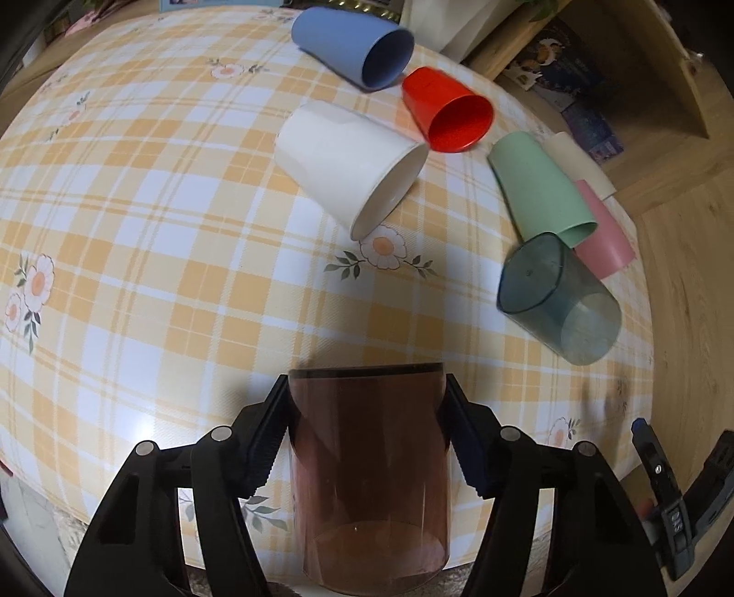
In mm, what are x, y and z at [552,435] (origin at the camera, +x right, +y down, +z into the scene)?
(165, 115, 190)

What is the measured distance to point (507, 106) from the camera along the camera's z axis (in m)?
0.303

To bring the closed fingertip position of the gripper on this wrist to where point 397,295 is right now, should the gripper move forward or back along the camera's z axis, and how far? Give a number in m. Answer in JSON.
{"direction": "forward", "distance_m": 0.035}

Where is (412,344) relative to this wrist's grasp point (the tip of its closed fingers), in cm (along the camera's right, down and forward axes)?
(2.8, -1.2, 3.1)

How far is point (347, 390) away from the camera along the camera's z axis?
9.2 cm

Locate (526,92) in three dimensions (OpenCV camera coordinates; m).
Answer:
(0.377, -0.495, 0.436)

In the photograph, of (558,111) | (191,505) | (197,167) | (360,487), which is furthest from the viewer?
(558,111)

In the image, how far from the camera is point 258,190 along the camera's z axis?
5.94 inches

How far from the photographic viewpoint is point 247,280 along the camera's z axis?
138 millimetres

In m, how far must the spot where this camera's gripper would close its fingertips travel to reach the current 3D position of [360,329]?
0.031

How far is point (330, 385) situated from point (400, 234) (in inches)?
4.53

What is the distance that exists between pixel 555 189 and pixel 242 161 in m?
0.227

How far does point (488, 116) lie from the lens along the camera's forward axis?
185 millimetres

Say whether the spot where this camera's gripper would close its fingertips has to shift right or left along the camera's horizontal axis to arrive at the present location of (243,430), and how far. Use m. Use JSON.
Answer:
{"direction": "left", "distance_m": 0.038}

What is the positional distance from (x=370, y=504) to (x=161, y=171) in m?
0.208

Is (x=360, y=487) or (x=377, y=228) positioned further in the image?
(x=377, y=228)

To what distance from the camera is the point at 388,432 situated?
87 millimetres

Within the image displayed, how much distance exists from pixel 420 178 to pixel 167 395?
216 millimetres

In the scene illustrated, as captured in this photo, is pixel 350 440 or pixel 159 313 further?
pixel 159 313

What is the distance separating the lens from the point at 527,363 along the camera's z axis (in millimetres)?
193

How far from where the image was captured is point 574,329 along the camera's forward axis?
0.499ft

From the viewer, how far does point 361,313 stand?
6.13 inches

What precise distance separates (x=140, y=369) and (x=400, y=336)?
146 millimetres

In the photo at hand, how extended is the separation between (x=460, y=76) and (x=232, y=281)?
0.392 metres

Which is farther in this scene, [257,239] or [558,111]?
[558,111]

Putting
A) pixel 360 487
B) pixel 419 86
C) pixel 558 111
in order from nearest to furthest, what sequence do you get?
pixel 360 487, pixel 419 86, pixel 558 111

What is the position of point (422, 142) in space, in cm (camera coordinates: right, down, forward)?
(2.8, -7.8, 11.8)
